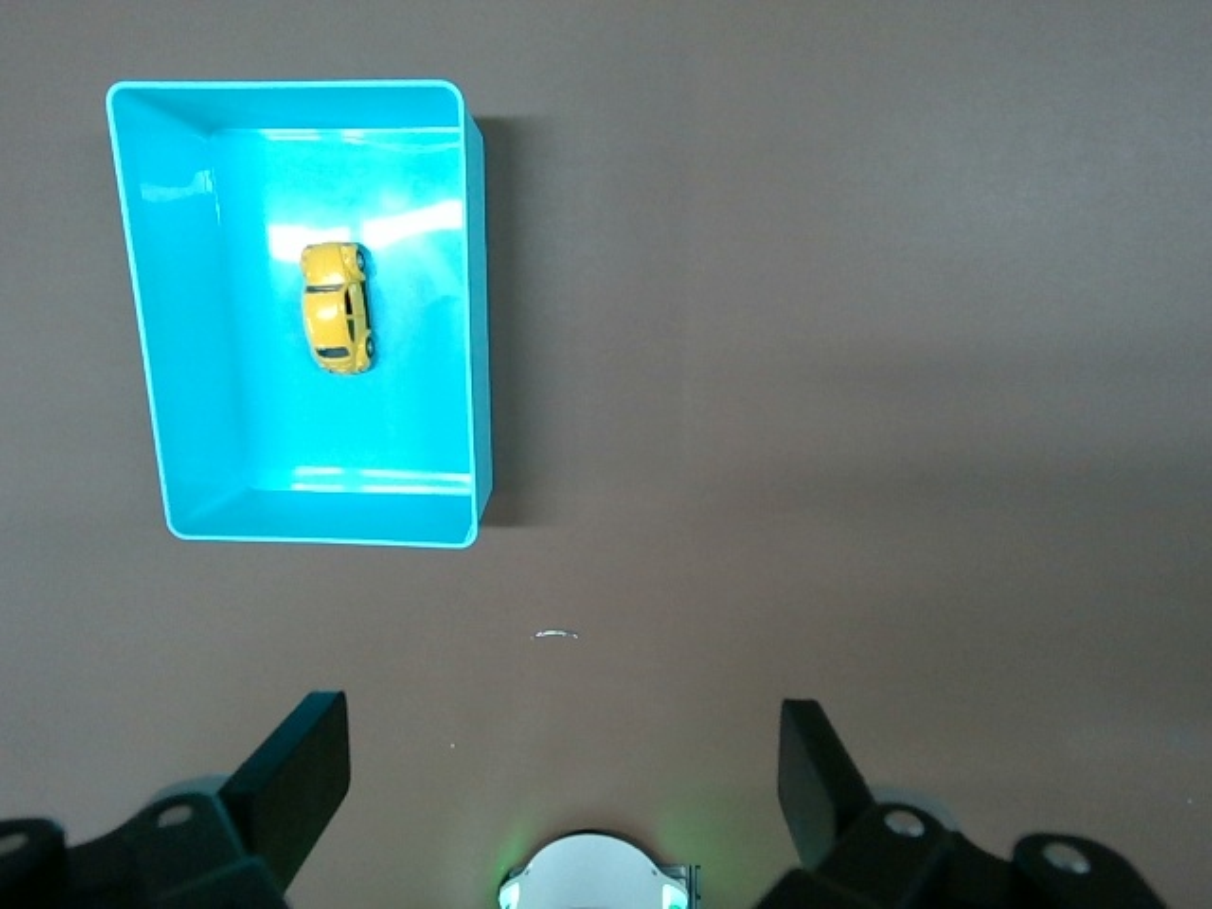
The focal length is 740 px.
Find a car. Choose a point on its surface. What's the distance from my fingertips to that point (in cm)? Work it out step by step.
Where the fingertips would meet: at (565, 740), depth ~ 16.4 cm
Car: at (334, 266), depth ~ 57.8 cm
Forward = object depth - fingertip depth = 57.8 - 16.4 = 41.4 cm
Right of the fingertips ~ -20.9 cm
Down from the fingertips ~ -21.8 cm
Distance = sqrt(forward**2 + right**2 + down**2) = sqrt(41.4**2 + (-20.9)**2 + (-21.8)**2) = 51.2 cm
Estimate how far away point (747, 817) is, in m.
0.71
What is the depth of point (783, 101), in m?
0.56
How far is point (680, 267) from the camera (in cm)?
59.2
